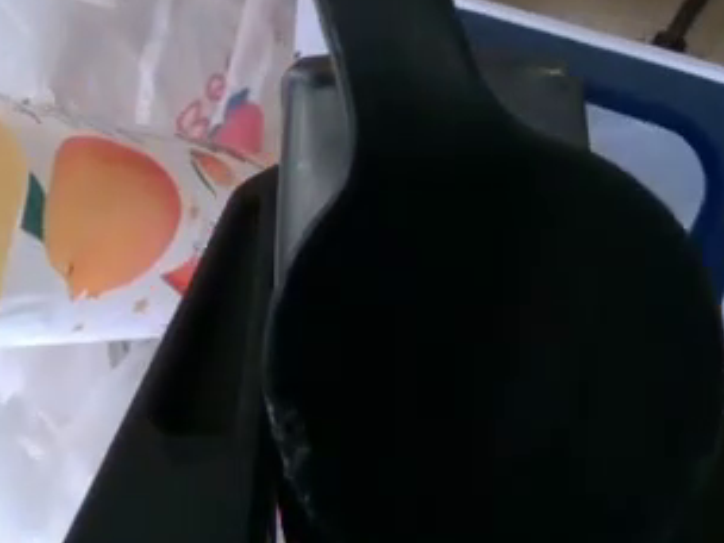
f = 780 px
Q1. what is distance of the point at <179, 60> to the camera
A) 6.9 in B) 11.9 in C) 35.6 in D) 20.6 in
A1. B

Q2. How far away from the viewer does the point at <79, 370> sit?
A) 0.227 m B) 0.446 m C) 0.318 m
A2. C

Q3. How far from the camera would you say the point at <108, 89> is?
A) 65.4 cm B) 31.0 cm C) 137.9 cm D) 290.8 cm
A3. B

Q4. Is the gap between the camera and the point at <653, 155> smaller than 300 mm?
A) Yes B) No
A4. A

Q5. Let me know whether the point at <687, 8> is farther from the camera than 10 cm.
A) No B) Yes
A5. B

